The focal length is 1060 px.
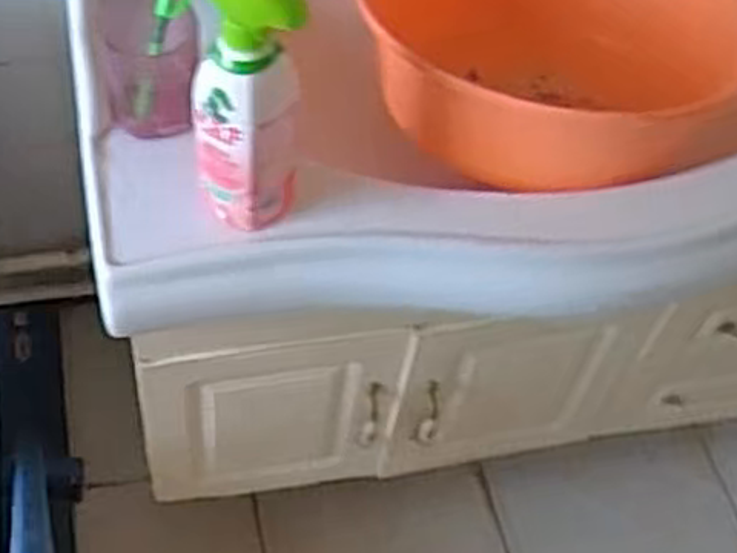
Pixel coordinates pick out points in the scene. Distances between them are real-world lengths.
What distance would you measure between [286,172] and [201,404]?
30.6 centimetres

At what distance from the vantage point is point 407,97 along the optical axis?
2.739ft

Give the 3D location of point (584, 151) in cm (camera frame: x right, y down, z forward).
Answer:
(16.2, -9.7, 83.8)

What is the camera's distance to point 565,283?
832 millimetres

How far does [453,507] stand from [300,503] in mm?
195

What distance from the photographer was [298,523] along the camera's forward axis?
4.448 feet

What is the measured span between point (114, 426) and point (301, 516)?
0.26 m

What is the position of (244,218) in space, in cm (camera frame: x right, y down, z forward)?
(-9.3, -4.3, 79.3)

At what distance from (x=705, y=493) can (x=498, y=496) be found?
0.27 metres

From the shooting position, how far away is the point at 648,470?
57.95 inches

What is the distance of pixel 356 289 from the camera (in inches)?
32.49

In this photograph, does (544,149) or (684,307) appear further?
(684,307)

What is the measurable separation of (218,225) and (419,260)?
154 mm

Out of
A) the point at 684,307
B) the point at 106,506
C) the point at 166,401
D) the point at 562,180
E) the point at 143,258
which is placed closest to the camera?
the point at 143,258

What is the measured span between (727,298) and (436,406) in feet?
0.97

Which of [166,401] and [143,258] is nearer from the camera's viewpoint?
[143,258]

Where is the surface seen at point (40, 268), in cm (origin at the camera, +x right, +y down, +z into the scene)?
(-44.4, -0.9, 139.8)

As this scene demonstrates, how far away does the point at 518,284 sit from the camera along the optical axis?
0.83 m

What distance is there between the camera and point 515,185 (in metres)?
0.86

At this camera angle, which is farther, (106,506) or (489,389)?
(106,506)

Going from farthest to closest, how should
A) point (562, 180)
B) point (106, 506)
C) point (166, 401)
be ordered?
point (106, 506) → point (166, 401) → point (562, 180)

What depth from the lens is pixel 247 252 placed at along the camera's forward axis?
31.28 inches

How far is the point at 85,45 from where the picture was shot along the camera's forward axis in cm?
88.0
